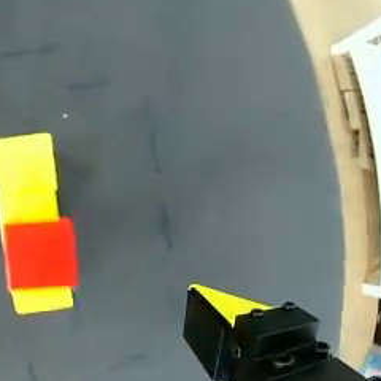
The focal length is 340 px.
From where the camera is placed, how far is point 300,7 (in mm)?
1386

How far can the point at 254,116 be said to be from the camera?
1.034 ft

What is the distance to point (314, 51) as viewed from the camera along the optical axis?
54.61 inches

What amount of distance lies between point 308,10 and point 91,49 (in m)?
1.53

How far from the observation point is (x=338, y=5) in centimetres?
151.4

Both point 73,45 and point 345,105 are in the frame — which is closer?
point 73,45

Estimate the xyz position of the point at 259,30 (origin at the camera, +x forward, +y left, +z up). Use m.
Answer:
(0.327, -0.084, 0.164)

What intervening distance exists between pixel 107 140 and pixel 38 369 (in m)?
0.20

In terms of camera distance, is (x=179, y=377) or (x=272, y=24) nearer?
(x=179, y=377)

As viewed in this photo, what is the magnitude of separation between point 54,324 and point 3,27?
0.25 m

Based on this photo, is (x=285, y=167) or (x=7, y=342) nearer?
(x=7, y=342)

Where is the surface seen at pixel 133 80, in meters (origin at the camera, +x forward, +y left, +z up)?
(0.268, 0.044, 0.092)

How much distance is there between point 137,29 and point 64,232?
202 mm

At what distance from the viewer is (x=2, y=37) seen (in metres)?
0.22

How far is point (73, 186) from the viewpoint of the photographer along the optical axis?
0.803 feet

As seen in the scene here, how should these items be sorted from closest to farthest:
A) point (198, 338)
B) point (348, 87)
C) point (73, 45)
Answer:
1. point (198, 338)
2. point (73, 45)
3. point (348, 87)

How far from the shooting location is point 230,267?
0.30 meters

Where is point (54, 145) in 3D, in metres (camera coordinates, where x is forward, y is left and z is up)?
(0.240, 0.103, 0.035)

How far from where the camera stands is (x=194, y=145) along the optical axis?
0.29 meters

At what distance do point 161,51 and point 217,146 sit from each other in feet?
0.32

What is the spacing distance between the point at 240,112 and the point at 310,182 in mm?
108

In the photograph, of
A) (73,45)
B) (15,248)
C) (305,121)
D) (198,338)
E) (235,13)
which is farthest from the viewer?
(305,121)

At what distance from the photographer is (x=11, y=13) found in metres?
0.23
